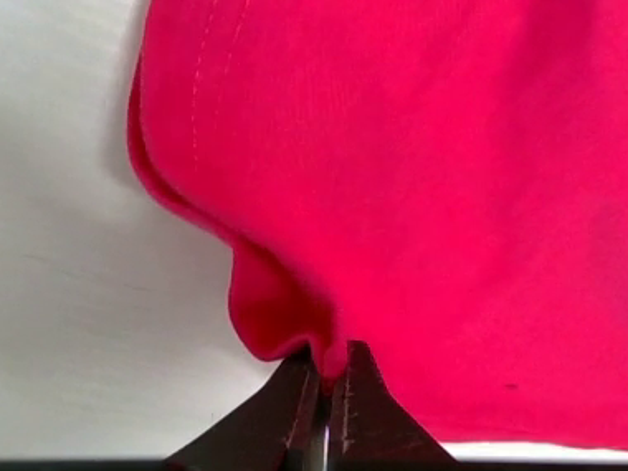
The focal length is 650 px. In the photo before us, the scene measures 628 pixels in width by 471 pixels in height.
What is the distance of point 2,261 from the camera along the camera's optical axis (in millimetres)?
161

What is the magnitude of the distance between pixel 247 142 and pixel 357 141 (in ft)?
0.094

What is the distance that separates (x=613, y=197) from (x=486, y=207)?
0.043 m

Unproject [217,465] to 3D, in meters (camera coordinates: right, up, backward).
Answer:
(-0.011, -0.027, -0.076)

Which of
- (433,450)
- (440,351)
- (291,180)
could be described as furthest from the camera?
(440,351)

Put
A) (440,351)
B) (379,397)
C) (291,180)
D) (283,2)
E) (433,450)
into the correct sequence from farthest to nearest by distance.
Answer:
(440,351), (291,180), (283,2), (379,397), (433,450)

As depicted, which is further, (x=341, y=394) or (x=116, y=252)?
(x=116, y=252)

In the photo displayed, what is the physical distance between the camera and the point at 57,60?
0.468 ft

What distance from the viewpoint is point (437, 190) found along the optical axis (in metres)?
0.182

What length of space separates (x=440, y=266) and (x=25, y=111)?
117mm

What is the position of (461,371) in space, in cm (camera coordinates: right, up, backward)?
(5.1, -4.7, -21.9)

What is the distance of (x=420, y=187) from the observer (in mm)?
180

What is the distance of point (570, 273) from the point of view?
20.9 cm

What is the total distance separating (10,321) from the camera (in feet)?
0.556

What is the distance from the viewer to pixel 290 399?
0.336ft

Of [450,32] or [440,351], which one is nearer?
[450,32]

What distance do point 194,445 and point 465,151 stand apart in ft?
0.395

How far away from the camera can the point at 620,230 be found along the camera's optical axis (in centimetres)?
20.4

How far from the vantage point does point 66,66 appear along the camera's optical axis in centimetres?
14.4

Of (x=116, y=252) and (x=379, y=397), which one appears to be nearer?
(x=379, y=397)

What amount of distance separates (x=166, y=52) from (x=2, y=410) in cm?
11.0

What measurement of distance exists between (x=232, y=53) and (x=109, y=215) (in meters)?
0.049

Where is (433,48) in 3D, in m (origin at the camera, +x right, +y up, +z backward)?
(0.030, 0.046, -0.163)
